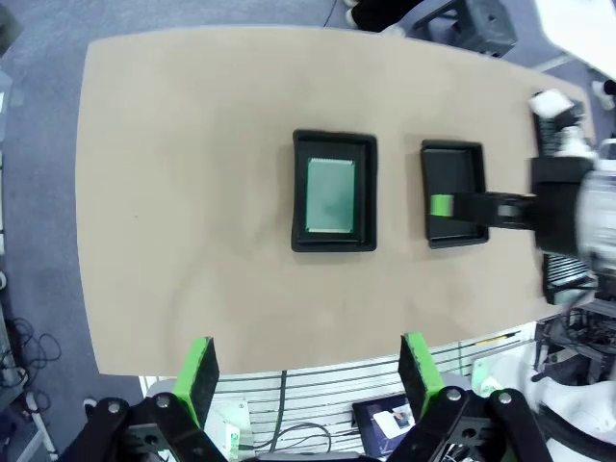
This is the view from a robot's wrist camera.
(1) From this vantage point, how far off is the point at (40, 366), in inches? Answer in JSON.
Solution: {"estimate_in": 49.2}
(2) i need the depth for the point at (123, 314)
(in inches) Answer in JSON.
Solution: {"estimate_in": 20.1}
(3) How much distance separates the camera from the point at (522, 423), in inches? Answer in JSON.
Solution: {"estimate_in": 3.0}
